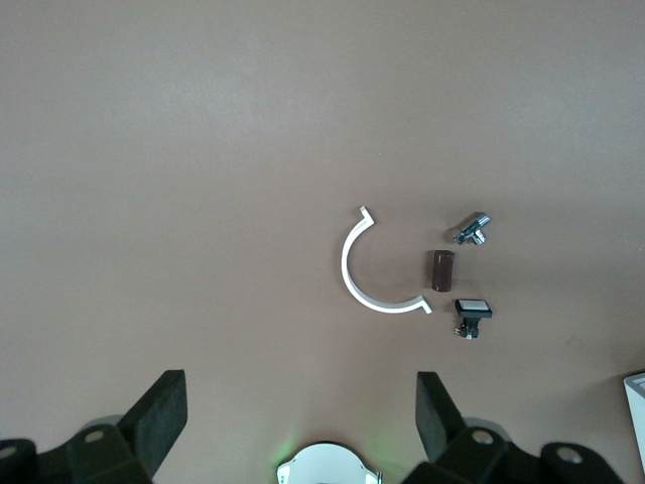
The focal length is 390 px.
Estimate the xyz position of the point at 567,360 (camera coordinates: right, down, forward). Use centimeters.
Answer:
(40.8, 19.2, 65.3)

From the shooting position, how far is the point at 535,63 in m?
0.545

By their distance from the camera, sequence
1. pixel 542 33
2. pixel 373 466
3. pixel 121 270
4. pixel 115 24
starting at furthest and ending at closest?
pixel 373 466, pixel 121 270, pixel 115 24, pixel 542 33

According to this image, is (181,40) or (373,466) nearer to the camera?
(181,40)

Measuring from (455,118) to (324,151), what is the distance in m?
0.198

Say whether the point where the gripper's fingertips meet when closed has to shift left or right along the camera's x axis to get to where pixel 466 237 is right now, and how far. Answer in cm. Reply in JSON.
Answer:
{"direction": "right", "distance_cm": 22.3}

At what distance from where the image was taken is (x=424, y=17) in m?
0.540

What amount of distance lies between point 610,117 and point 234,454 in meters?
0.849

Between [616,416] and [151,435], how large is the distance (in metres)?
0.820

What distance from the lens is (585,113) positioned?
0.556 metres

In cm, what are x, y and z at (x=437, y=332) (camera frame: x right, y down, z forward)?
(18.9, 14.4, 65.6)

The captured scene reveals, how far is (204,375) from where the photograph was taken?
0.708m

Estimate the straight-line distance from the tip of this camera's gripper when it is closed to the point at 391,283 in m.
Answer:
0.490

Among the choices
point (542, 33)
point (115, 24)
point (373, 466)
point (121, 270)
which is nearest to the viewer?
point (542, 33)

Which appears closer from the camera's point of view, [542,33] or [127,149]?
[542,33]

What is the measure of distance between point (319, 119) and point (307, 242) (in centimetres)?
19.1

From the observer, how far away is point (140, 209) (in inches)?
25.13

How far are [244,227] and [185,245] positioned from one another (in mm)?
106

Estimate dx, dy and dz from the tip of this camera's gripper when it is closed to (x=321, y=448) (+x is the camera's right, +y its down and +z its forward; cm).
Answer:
(0.3, 30.8, 54.9)

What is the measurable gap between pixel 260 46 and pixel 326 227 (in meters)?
0.283

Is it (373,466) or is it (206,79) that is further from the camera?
(373,466)

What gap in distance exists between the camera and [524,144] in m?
0.572

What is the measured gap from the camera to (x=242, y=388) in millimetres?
710

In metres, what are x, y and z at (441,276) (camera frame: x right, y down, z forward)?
(0.180, 0.047, 0.604)

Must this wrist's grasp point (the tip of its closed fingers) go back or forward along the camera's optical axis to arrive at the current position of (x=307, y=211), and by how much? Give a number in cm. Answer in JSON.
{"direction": "forward", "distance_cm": 45.6}

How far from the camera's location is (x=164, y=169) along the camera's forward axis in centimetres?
61.9

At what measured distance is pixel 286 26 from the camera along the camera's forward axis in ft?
1.821
